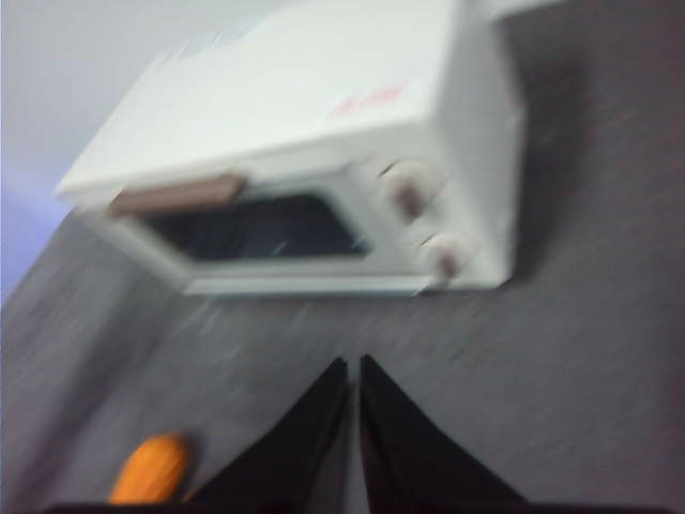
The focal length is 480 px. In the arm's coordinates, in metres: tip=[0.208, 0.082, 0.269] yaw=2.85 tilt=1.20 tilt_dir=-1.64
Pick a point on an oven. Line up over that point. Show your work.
Oven: pixel (311, 172)
Spot straight below the gripper: below the picture
Offset right in the picture ≈ -0.062 m
Offset up in the picture ≈ 0.197 m
Picture right, in the arm's axes = (cos(yaw), sin(yaw)) = (cos(2.85), sin(2.85)) = (-0.958, 0.287)
Picture up, in the arm's axes = (-sin(yaw), cos(yaw)) = (-0.287, -0.958)
Move = offset right × picture right + offset up × picture up = -0.062 × (-0.958, 0.287) + 0.197 × (-0.287, -0.958) = (0.003, -0.207) m
Goal = tip + move = (0.208, 0.082) + (0.003, -0.207) = (0.211, -0.125) m
Length of the move = √(0.003² + (-0.207)²) = 0.207 m
Lined up before the move (within 0.02 m)? 0.207 ≥ 0.02, so no
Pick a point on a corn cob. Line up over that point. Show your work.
Corn cob: pixel (151, 469)
Spot straight below the gripper: below the picture
Offset right in the picture ≈ -0.302 m
Offset up in the picture ≈ 0.094 m
Picture right, in the arm's axes = (cos(yaw), sin(yaw)) = (cos(2.85), sin(2.85)) = (-0.958, 0.287)
Picture up, in the arm's axes = (-sin(yaw), cos(yaw)) = (-0.287, -0.958)
Move = offset right × picture right + offset up × picture up = -0.302 × (-0.958, 0.287) + 0.094 × (-0.287, -0.958) = (0.262, -0.177) m
Goal = tip + move = (0.208, 0.082) + (0.262, -0.177) = (0.470, -0.095) m
Length of the move = √(0.262² + (-0.177)²) = 0.316 m
Lined up before the move (within 0.02 m)? 0.316 ≥ 0.02, so no
